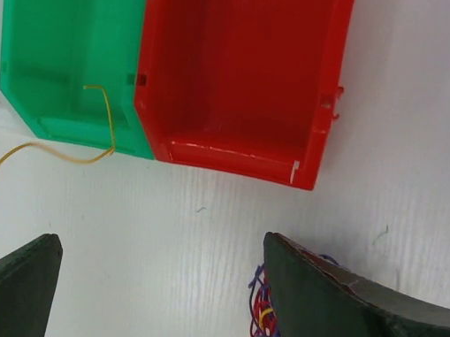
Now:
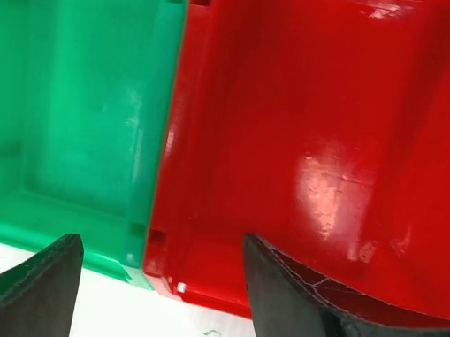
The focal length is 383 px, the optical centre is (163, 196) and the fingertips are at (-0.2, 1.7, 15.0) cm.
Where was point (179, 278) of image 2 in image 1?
[170, 133]
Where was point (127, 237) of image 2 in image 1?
[125, 86]
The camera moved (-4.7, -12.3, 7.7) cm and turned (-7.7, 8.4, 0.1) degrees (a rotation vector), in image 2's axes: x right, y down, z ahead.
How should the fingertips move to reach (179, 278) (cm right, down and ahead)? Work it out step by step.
Match in image 1: (170, 133)
Lens distortion: small
With the camera's turn undone = (170, 133) rotated by (7.7, -8.4, -0.1) degrees = (113, 78)
Shift in y = 78 - 278 = -200 px
Pixels from centre = 78 - 196 = -118 px
Depth = (focal length * move down - pixels from centre * move ahead) / shift = (383 * (-12.3) - (-118) * 7.7) / (-200) = (-4710.9 - (-908.6)) / (-200) = -3802.3 / (-200) = 19.0 cm
Right of the camera = (x - centre x) * depth / focal length = (179 - 163) * 19.0 / 383 = 0.8 cm
Down from the camera = (y - centre y) * depth / focal length = (278 - 196) * 19.0 / 383 = 4.1 cm
From the fingertips = (right, down, depth) - fingertips = (0.8, 4.1, 19.0) - (-0.2, 1.7, 15.0) = (1.0, 2.4, 4.0) cm
Between the fingers? no
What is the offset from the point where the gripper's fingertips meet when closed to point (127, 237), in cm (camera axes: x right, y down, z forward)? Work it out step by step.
Match in image 1: (125, 86)
Lens distortion: small
With the camera's turn undone = (125, 86) rotated by (7.7, -8.4, -0.1) degrees = (63, 24)
Shift in y = 24 - 237 = -213 px
Pixels from centre = 24 - 196 = -172 px
Depth = (focal length * move down - pixels from centre * move ahead) / shift = (383 * (-12.3) - (-172) * 7.7) / (-213) = (-4710.9 - (-1324.4)) / (-213) = -3386.5 / (-213) = 15.9 cm
Right of the camera = (x - centre x) * depth / focal length = (127 - 163) * 15.9 / 383 = -1.5 cm
Down from the camera = (y - centre y) * depth / focal length = (237 - 196) * 15.9 / 383 = 1.7 cm
From the fingertips = (right, down, depth) - fingertips = (-1.5, 1.7, 15.9) - (-0.2, 1.7, 15.0) = (-1.3, 0.0, 0.9) cm
Between the fingers? maybe
